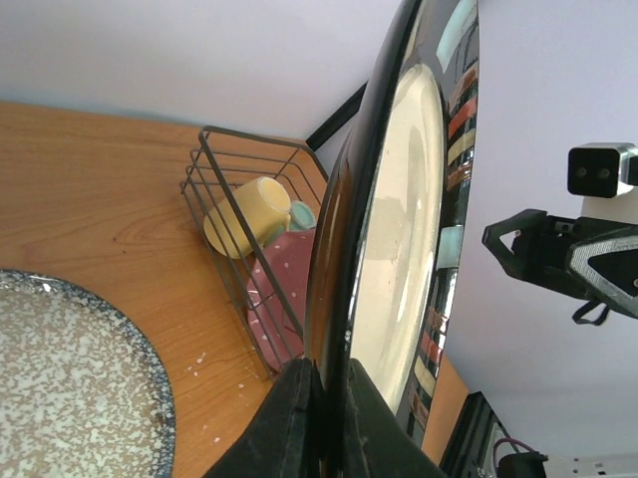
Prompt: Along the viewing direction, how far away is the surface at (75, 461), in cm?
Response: Approx. 30.3 centimeters.

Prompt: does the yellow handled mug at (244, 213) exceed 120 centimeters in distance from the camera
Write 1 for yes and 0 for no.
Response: 0

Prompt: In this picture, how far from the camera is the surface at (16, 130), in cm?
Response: Approx. 43.2 centimeters.

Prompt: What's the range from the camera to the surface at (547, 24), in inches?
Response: Approx. 29.0 inches.

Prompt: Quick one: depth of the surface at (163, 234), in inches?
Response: Approx. 19.7 inches.

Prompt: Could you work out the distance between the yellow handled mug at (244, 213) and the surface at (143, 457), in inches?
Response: Approx. 11.1 inches.

